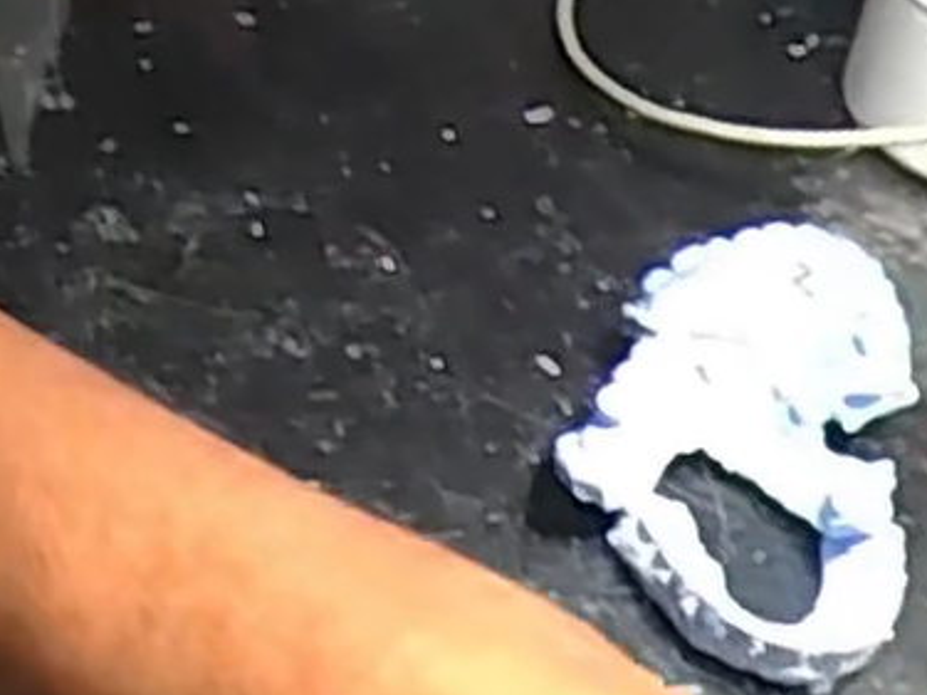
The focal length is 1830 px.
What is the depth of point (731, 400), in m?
0.383
